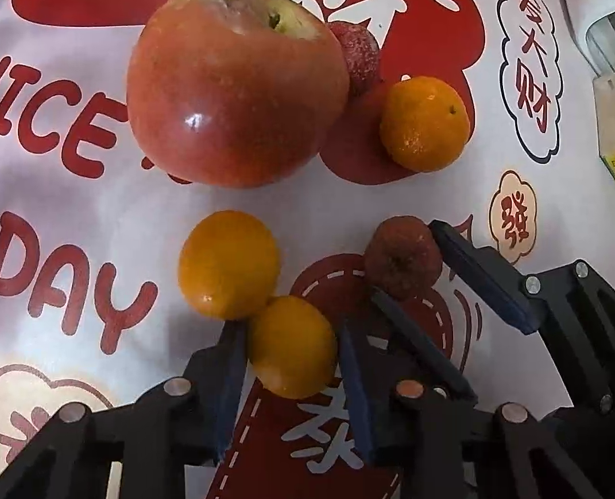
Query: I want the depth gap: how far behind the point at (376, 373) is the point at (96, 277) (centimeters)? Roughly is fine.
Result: Approx. 2 centimetres.
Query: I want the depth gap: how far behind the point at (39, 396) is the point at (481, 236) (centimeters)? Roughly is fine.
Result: Approx. 7 centimetres.
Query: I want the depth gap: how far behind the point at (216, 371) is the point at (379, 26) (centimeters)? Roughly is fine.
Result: Approx. 7 centimetres.
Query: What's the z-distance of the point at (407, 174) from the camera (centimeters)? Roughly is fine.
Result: Approx. 16 centimetres.
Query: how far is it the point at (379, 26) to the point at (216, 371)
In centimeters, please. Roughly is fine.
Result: Approx. 17 centimetres.
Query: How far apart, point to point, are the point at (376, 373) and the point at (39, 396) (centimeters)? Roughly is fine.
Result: Approx. 13 centimetres.
